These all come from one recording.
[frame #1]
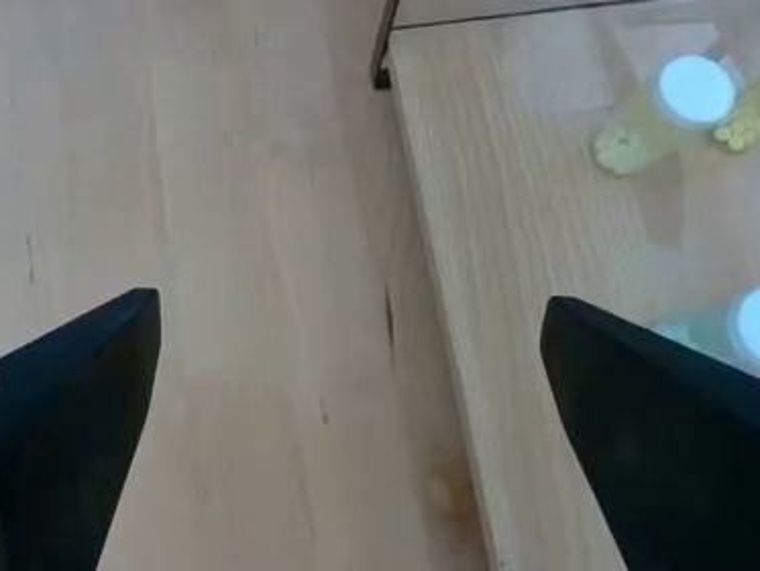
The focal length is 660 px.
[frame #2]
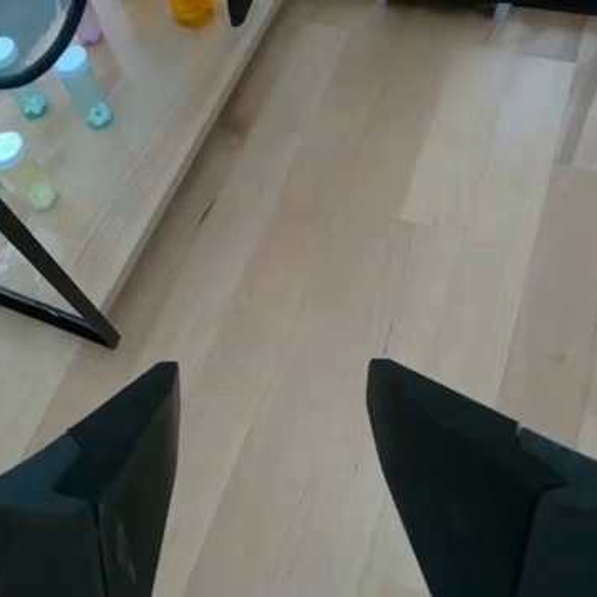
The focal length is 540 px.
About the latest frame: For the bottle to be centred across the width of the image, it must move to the right.
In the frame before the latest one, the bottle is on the right.
